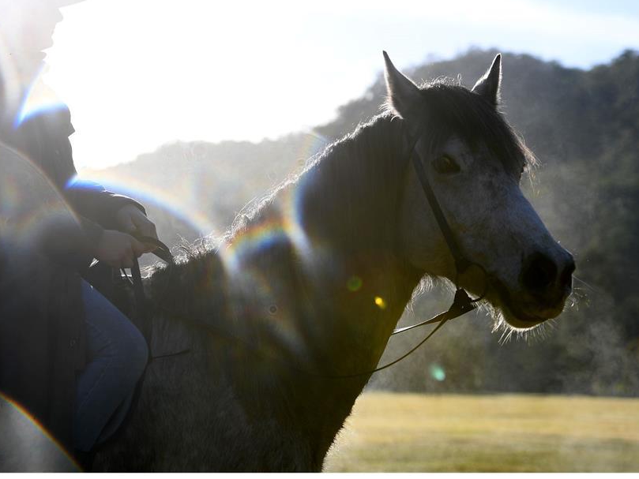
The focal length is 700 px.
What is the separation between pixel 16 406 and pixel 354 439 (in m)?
1.83

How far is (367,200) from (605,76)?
53.3m

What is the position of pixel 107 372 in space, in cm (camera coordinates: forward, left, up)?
(298, 91, -57)

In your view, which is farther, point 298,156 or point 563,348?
point 563,348

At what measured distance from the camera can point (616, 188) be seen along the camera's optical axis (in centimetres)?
4973

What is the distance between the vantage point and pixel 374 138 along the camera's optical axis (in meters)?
3.41

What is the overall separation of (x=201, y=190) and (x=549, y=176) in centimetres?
3424

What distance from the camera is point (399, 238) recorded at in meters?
3.39

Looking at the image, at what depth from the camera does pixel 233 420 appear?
3.15 m

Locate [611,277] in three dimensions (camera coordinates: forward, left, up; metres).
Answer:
(46.19, -18.73, -2.42)

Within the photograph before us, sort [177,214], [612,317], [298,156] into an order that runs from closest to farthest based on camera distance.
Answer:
[298,156] < [177,214] < [612,317]

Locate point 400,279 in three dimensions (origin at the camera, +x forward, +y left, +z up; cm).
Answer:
(341, -39, -19)

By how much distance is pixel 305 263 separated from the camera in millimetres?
3321

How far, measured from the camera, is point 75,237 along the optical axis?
2.96 m

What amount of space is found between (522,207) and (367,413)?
4411 centimetres

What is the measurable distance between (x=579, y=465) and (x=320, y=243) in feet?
117

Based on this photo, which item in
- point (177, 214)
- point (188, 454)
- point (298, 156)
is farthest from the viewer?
point (177, 214)

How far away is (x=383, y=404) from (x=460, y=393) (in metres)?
6.88

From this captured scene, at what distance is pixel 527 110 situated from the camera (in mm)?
45598

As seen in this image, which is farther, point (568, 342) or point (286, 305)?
point (568, 342)

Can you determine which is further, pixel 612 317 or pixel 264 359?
pixel 612 317

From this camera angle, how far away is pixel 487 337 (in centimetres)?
5051

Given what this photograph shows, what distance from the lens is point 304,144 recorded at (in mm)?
5075
